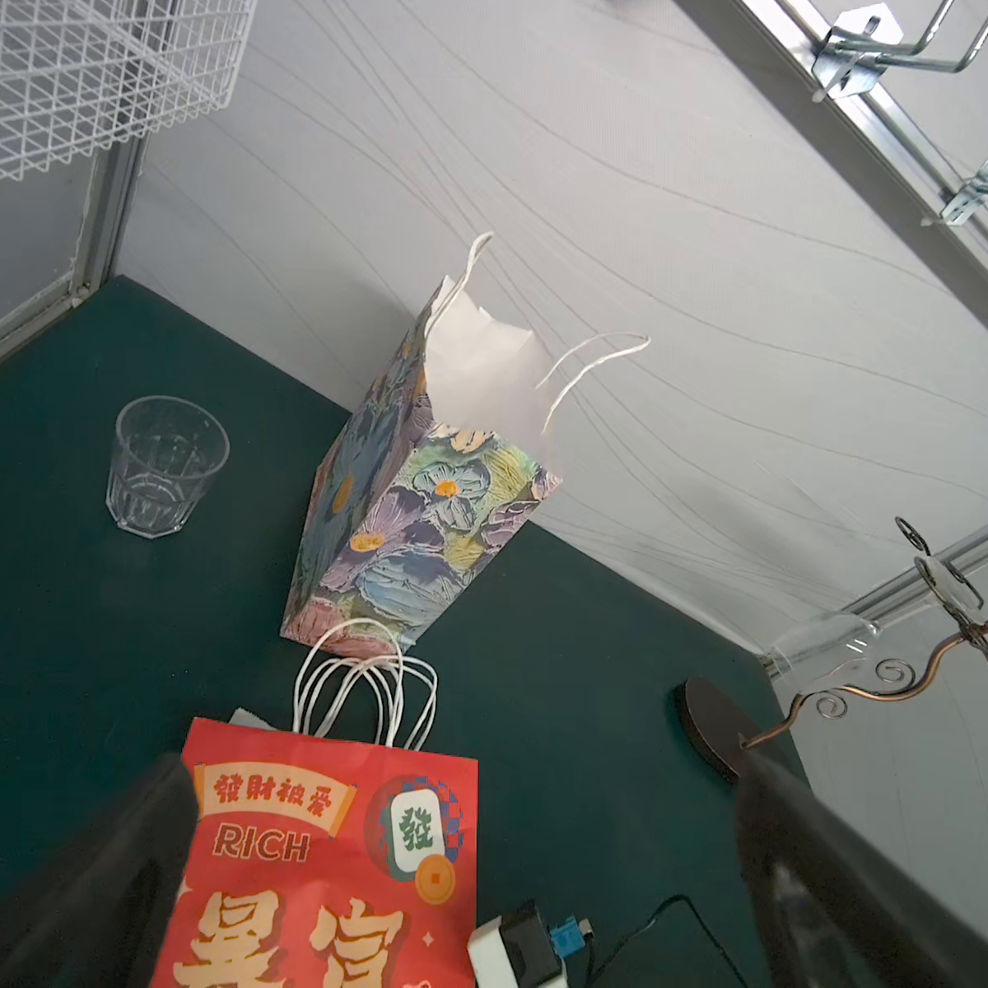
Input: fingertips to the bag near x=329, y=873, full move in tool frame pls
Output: 8.5 cm left / 29.0 cm down / 15.0 cm forward.
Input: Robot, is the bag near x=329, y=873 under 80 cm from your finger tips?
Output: Yes.
